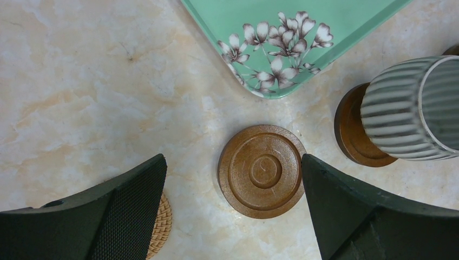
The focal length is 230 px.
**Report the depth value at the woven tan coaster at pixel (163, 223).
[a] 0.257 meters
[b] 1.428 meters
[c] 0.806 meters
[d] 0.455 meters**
[a]

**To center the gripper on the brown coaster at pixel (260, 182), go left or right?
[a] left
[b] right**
[b]

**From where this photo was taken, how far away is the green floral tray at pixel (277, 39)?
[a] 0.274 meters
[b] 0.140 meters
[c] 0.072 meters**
[a]

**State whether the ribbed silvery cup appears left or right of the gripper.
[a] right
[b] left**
[a]

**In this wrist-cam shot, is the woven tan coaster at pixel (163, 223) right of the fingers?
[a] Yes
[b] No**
[b]

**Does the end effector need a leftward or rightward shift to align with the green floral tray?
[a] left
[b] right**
[b]

